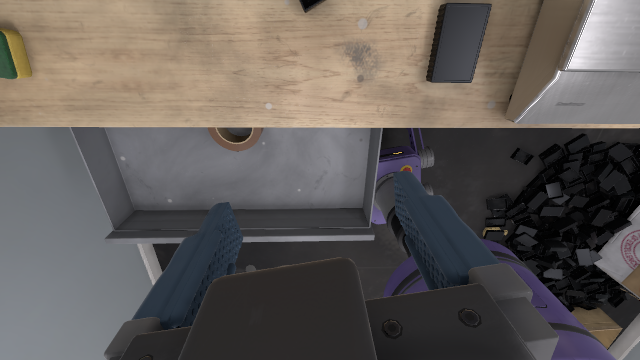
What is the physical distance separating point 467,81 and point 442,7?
11.6 centimetres

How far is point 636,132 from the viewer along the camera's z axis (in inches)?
56.95

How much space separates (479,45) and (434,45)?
0.215 ft

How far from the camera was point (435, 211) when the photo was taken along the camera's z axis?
4.34 inches

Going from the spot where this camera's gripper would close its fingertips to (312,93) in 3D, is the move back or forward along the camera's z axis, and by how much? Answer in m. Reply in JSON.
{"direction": "forward", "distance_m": 0.285}

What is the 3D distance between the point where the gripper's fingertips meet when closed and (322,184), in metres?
0.539

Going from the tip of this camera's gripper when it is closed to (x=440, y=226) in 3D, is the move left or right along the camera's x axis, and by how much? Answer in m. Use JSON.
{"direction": "right", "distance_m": 0.050}

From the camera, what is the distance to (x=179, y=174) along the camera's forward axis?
2.190 feet

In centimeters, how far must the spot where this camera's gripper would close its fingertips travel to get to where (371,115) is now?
34.5

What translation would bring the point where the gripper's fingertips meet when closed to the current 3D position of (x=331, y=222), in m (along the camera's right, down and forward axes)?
(0.033, 0.093, 0.518)

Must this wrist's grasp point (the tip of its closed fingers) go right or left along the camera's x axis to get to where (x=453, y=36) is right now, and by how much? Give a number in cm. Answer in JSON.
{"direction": "right", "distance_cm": 20.2}

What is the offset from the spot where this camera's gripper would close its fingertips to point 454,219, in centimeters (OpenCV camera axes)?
(5.7, 0.0, -5.3)

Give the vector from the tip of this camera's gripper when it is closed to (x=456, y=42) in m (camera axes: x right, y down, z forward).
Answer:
(0.208, -0.222, 0.239)

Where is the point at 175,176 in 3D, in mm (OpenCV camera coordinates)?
(-366, -9, 670)

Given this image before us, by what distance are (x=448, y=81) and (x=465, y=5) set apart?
4.01 inches

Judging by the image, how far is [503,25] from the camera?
0.407 meters

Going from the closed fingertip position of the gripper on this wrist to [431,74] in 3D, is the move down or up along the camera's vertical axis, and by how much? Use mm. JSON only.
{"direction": "up", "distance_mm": 183}

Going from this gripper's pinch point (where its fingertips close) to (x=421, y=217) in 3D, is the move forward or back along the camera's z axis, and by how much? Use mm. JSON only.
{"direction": "back", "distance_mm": 47}

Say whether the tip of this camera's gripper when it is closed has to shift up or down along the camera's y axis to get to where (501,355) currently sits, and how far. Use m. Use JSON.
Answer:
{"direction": "down", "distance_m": 0.019}

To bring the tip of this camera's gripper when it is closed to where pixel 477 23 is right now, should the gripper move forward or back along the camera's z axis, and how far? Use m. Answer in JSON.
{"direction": "forward", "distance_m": 0.228}
